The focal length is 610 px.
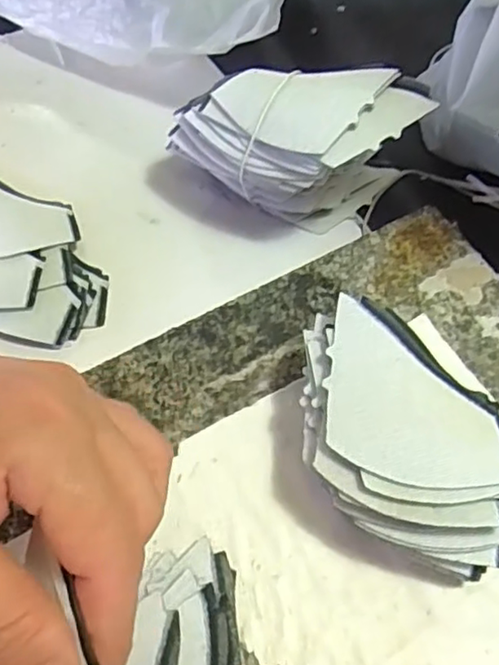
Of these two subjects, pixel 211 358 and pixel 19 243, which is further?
pixel 19 243

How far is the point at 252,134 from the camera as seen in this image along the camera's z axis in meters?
0.316

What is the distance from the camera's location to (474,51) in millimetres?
306

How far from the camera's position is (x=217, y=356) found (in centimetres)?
30.3

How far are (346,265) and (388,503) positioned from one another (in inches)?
5.50

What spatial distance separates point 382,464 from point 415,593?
6.6 cm

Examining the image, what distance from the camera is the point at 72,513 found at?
165mm

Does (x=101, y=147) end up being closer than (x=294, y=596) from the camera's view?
No

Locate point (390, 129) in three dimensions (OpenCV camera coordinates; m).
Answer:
(0.073, -0.104, 0.310)

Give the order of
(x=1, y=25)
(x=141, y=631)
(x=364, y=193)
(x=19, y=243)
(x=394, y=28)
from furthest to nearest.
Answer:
1. (x=394, y=28)
2. (x=1, y=25)
3. (x=364, y=193)
4. (x=19, y=243)
5. (x=141, y=631)

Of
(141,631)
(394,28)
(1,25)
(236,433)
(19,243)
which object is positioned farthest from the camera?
(394,28)

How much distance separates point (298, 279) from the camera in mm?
324

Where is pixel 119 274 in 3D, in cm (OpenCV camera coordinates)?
(-7.7, -3.5, 35.8)

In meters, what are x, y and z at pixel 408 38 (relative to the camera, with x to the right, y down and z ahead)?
(0.135, -0.248, 0.506)

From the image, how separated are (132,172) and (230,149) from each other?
9.5 centimetres

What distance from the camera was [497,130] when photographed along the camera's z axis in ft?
0.997

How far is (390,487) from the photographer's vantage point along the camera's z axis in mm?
230

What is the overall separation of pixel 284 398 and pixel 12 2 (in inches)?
13.42

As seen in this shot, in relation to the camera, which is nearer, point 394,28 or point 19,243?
point 19,243

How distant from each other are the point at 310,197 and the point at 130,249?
11.2 centimetres

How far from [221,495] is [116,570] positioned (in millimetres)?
109

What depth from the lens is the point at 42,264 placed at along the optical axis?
1.116 feet

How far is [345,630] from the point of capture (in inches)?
9.91
